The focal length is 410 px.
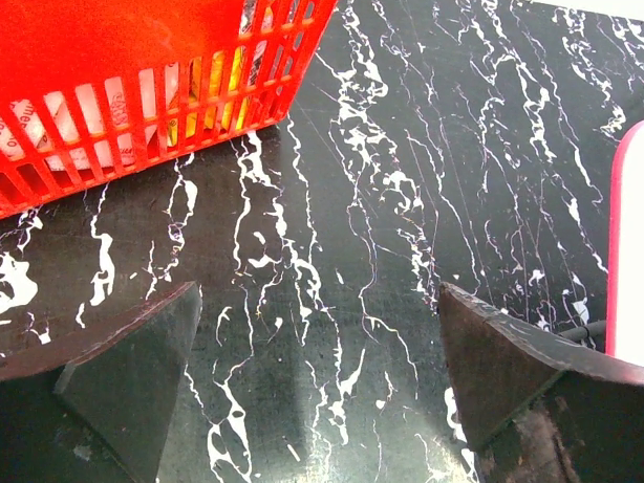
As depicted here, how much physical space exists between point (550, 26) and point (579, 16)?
7.6 cm

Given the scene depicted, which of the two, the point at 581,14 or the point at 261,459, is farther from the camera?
the point at 581,14

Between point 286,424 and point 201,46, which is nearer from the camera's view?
point 201,46

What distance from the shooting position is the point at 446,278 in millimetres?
339

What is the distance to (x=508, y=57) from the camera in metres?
0.501

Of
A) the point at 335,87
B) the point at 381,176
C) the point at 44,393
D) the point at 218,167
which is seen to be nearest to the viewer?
the point at 44,393

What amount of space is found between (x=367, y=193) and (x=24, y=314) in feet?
0.868

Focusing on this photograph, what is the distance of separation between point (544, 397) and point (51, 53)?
227mm

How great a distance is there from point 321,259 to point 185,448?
0.157 metres

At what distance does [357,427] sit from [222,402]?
0.090 meters

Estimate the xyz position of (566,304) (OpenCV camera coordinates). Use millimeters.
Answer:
(215, 55, 356)

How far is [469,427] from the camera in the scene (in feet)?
0.372

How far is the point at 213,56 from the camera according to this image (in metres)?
0.243

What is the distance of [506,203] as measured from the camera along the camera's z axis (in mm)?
392

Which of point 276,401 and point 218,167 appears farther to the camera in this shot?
point 218,167

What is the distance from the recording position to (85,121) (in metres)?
0.230

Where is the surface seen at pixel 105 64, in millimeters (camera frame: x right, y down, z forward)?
(-109, -90, 204)

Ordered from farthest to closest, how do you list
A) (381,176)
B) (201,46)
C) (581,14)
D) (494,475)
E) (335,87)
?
(581,14), (335,87), (381,176), (201,46), (494,475)

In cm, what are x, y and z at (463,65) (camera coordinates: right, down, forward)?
(16.4, -20.5, 47.2)

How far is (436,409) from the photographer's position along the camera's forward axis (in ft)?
0.949

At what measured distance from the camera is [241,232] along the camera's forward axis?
31.3 centimetres

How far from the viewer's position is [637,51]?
1.908 ft

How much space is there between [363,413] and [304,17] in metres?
0.263
